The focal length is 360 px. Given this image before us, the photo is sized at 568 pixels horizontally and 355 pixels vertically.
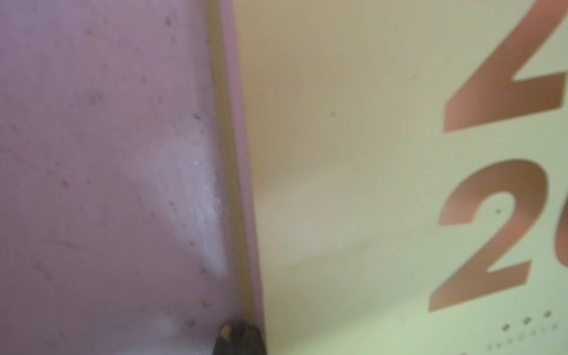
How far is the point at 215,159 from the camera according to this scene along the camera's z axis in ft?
0.25

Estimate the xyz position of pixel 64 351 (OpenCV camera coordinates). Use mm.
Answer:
(-52, 39, 81)

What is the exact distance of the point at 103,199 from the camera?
0.232 ft

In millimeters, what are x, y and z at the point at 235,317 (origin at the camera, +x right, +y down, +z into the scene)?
(-13, 34, 97)

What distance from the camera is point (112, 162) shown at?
0.224 feet

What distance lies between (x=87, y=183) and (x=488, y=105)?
91 millimetres

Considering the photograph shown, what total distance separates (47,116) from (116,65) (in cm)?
1.6

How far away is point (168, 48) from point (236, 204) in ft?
0.12

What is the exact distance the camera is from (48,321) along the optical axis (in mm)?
77

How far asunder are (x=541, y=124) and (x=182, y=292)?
9.7cm

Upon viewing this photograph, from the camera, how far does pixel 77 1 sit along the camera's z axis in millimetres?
54

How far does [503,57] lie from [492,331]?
8.7 cm

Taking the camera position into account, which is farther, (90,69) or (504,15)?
(504,15)

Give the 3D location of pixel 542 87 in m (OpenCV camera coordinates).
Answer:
(0.060, -0.020, 0.093)

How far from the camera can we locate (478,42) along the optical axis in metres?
0.08

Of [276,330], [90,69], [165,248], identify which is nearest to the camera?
[90,69]

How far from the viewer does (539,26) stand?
0.281ft

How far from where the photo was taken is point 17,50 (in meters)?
0.05

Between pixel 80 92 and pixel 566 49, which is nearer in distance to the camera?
pixel 80 92

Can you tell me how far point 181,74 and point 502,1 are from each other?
0.07 meters

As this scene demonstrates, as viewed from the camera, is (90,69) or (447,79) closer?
(90,69)

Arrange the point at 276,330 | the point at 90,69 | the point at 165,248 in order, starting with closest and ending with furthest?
the point at 90,69
the point at 165,248
the point at 276,330

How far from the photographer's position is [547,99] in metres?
0.10
